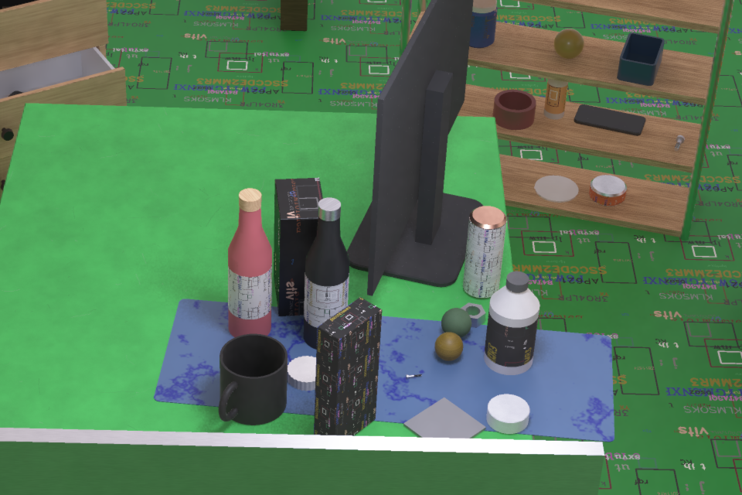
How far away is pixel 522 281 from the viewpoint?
2.422 m

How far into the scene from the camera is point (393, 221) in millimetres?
2517

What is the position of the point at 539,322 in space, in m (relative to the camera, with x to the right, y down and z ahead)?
(0.363, 0.162, 3.885)

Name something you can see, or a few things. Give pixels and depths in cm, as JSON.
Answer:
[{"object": "can", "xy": [484, 251], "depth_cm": 256.2}, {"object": "cylinder", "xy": [508, 414], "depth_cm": 239.6}]

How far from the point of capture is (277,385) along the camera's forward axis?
2.366 metres

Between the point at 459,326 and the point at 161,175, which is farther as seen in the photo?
the point at 161,175

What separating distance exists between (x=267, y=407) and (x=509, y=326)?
345 millimetres

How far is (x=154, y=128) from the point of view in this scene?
9.612 ft

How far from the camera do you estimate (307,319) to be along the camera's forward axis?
98.24 inches

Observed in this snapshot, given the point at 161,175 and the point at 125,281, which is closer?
the point at 125,281

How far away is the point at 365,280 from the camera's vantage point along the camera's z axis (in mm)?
2642

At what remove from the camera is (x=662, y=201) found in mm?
4229

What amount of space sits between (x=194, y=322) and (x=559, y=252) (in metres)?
1.680

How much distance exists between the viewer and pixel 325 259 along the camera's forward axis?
242.2 cm

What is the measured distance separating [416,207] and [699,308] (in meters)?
1.356

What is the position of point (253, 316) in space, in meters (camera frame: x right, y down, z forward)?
(-0.162, 0.095, 2.495)

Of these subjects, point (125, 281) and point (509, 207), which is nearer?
point (125, 281)

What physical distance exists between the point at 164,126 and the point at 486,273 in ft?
2.142
